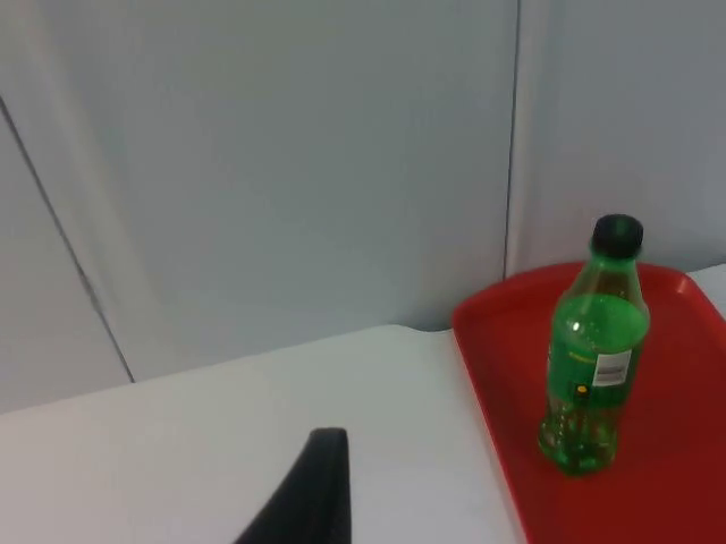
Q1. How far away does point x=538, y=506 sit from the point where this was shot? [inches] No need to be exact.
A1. 22 inches

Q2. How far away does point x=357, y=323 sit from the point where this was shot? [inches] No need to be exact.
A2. 29 inches

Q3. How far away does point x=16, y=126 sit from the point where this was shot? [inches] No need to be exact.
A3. 20 inches

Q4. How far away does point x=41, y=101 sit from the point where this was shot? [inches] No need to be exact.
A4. 19 inches

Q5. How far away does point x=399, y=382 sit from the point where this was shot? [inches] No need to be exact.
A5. 27 inches

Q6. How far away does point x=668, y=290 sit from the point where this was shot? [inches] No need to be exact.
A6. 29 inches

